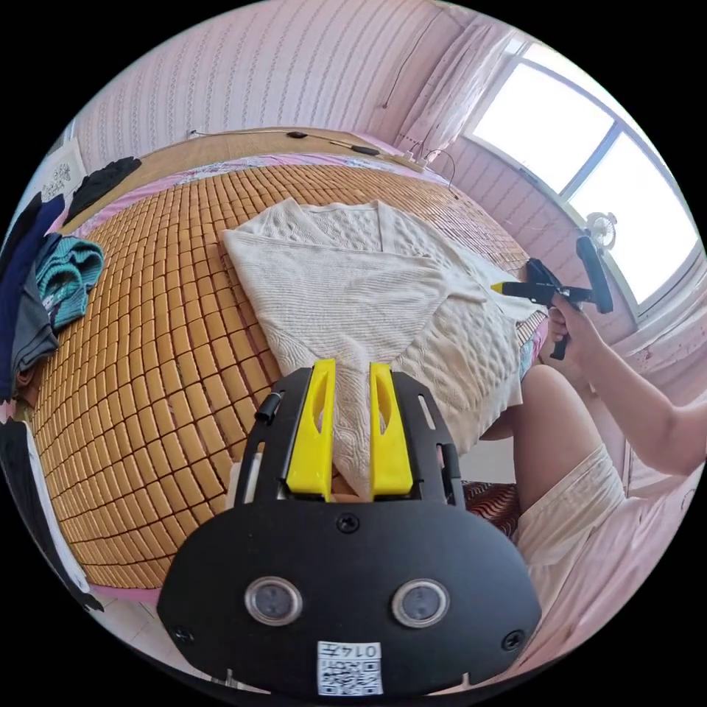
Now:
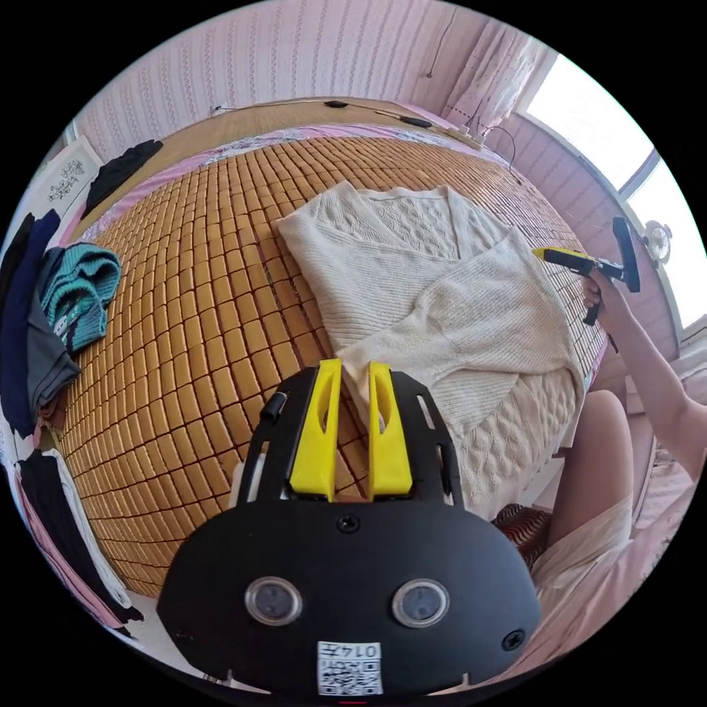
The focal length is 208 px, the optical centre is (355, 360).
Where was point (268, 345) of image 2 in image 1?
[219, 310]
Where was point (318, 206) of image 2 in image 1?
[267, 216]
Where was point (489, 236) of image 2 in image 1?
[412, 235]
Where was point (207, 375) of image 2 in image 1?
[169, 334]
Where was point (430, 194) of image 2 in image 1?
[362, 207]
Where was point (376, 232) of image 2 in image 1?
[311, 234]
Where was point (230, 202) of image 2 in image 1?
[198, 214]
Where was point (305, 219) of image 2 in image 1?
[254, 226]
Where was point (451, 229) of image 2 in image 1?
[377, 231]
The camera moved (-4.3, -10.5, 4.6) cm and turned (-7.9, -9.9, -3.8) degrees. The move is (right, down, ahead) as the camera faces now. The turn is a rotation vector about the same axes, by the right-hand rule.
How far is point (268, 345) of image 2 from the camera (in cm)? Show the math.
In image 1: (219, 310)
Lens distortion: too large to triangulate
Depth ≈ 23.5 cm
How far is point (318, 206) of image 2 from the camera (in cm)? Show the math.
In image 1: (267, 216)
Lens distortion: too large to triangulate
Depth ≈ 29.3 cm
